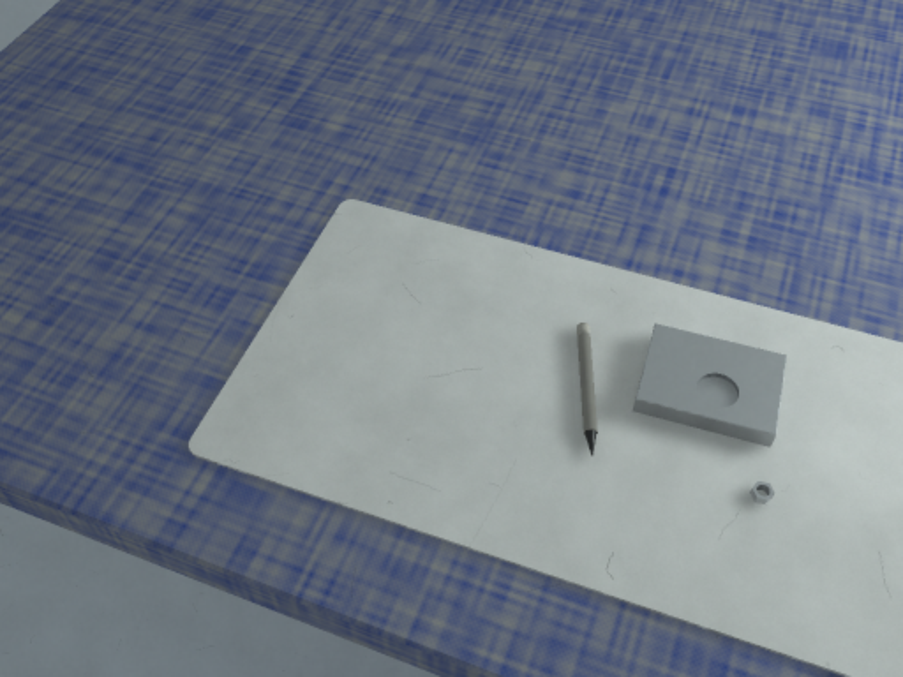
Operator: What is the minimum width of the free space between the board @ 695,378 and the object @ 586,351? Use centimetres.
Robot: 2.0 centimetres
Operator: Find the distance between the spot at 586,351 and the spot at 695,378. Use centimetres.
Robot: 5.9 centimetres
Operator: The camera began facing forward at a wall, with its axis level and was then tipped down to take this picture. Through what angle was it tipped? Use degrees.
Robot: 51°
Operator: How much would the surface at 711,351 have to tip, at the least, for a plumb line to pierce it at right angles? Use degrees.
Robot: 0°
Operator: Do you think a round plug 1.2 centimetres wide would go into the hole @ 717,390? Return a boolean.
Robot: True
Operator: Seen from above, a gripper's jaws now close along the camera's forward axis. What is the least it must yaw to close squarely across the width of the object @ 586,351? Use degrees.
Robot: 88°
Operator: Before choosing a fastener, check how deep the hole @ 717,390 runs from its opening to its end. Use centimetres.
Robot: 0.3 centimetres
